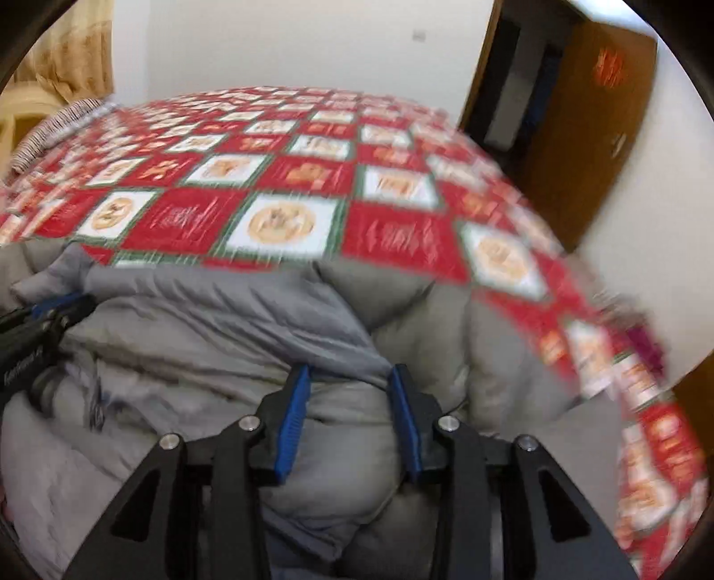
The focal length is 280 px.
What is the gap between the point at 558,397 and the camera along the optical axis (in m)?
0.106

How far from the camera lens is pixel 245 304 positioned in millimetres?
123

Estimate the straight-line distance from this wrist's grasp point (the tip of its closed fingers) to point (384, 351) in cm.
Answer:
2.3

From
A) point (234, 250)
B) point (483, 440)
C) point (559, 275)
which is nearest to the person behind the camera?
point (483, 440)

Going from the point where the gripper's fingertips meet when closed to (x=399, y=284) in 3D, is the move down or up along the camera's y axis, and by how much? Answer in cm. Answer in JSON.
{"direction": "up", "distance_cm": 4.9}

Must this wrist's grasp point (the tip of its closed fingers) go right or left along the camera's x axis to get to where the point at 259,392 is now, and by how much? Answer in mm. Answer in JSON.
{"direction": "left", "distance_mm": 39}

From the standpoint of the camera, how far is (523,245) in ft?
0.842

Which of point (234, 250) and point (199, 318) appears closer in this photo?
point (199, 318)

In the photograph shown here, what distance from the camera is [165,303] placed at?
121 millimetres

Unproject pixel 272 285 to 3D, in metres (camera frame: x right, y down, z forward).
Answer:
(-0.037, -0.011, 0.132)

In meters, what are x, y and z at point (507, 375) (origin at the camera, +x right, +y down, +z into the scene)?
(0.074, 0.031, 0.111)

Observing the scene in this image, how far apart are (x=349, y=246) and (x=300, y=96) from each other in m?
0.690

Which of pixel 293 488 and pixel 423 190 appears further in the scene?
pixel 423 190

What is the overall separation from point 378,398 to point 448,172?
0.347 meters

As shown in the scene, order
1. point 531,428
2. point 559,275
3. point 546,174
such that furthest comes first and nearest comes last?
point 546,174 → point 559,275 → point 531,428

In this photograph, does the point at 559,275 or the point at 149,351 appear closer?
the point at 149,351

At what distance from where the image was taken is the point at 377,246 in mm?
208

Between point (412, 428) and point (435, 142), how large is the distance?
0.512 m

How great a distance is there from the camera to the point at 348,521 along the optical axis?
0.243 feet

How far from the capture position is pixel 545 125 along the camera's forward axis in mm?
1421

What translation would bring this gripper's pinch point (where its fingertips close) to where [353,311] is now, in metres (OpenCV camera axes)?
(0.001, -0.035, 0.009)

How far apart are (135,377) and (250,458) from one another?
0.087 meters

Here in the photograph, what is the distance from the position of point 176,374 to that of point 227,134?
1.314 feet

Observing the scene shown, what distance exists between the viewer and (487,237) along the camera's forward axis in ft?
0.814

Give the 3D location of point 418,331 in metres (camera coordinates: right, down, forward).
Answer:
(0.034, 0.011, 0.131)

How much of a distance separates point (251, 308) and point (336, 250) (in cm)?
9.4

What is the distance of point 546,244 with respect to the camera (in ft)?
0.903
